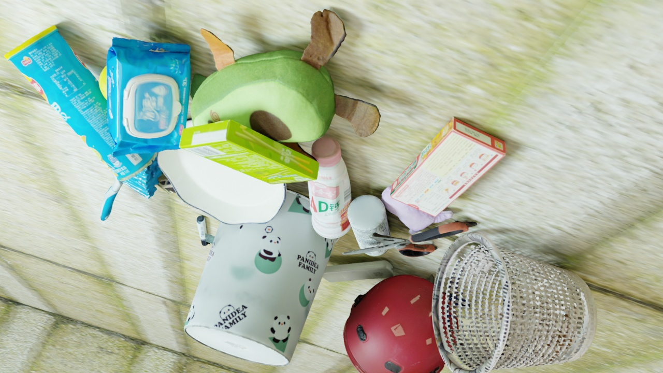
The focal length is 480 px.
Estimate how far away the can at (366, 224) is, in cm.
77.4
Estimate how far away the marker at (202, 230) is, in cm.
103.7
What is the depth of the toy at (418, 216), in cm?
73.0
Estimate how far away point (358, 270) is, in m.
0.97
